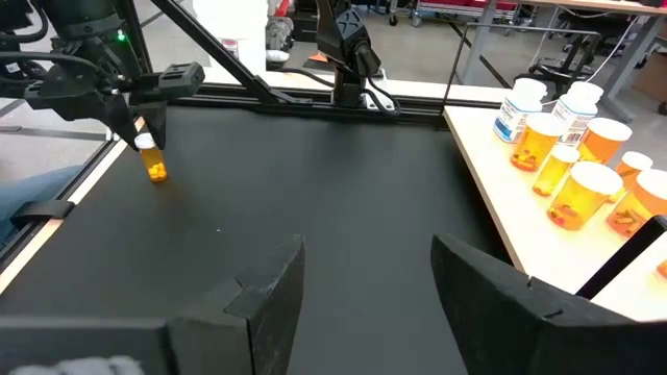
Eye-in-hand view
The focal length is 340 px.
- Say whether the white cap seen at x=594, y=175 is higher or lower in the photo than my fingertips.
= higher
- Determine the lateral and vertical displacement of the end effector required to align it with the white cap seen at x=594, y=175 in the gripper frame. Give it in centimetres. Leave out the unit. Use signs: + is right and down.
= (25.8, 5.3)
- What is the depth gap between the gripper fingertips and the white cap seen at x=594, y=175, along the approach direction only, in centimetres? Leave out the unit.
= 23.3
